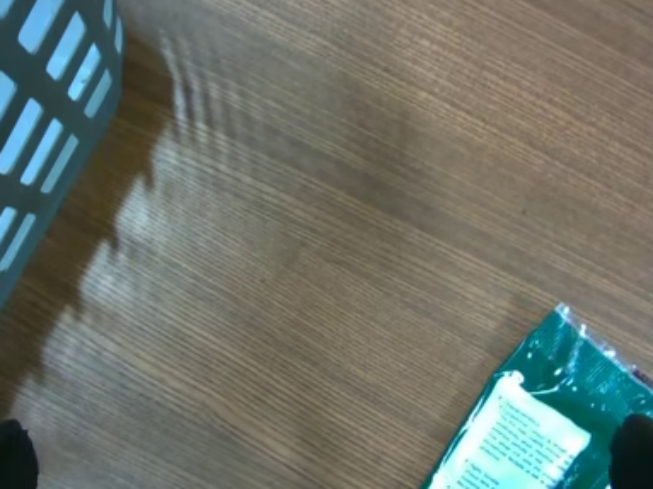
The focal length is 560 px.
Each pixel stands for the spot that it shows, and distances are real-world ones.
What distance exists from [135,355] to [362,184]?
0.144 metres

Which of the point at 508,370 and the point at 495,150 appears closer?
the point at 508,370

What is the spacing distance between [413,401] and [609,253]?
133mm

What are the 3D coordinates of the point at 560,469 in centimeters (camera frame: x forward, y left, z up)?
(26.8, -11.4, -11.0)

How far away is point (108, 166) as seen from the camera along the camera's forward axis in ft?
0.934

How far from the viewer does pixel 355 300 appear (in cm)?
28.5

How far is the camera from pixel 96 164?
28.5 centimetres

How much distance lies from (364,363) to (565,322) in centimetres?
10.6

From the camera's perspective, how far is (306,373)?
279mm

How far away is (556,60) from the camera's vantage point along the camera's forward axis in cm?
31.0

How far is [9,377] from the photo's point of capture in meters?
0.268

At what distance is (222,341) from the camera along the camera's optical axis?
0.911 ft

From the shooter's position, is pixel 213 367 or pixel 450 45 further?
pixel 450 45

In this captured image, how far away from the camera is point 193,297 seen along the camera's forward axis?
27.9 cm

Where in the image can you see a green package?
(512,448)

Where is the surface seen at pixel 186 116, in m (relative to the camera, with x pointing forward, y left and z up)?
(0.291, 0.073, 0.067)

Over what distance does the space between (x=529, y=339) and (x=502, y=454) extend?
0.191 feet
